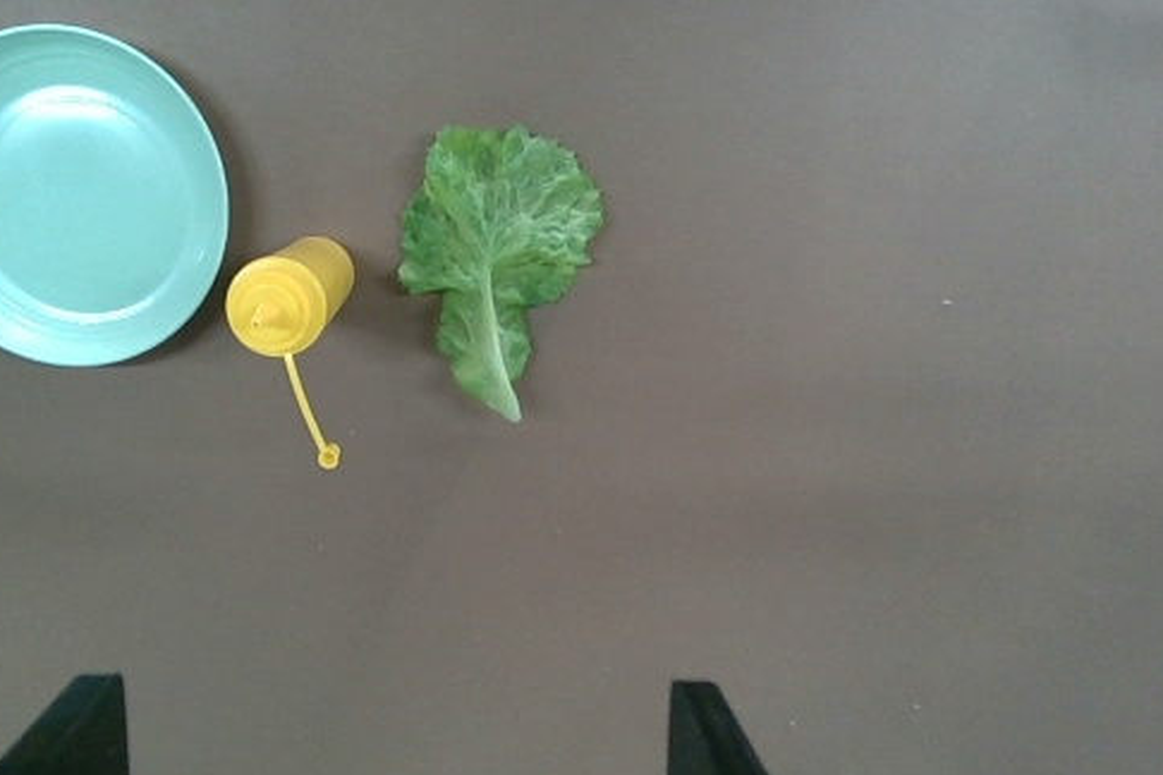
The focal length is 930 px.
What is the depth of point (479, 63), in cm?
54.3
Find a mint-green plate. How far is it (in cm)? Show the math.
Location: (61, 163)
Edge pixels: (62, 27), (62, 364)
Size in the image = 364 - 27 = 337 px
True size ~ 19.8 cm
Distance from the camera = focal length * true size / size in the image = 930 * 19.8 / 337 = 54.6 cm
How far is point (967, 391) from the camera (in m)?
0.579
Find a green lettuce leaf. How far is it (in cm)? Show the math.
Location: (501, 218)
Edge pixels: (443, 353), (538, 137)
Size in the image = sqrt((538 - 443)**2 + (353 - 137)**2) = 236 px
True size ~ 14.1 cm
Distance from the camera = focal length * true size / size in the image = 930 * 14.1 / 236 = 55.6 cm
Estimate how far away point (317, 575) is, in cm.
62.0
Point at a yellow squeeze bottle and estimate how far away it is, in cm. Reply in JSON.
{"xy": [288, 295], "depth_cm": 42.4}
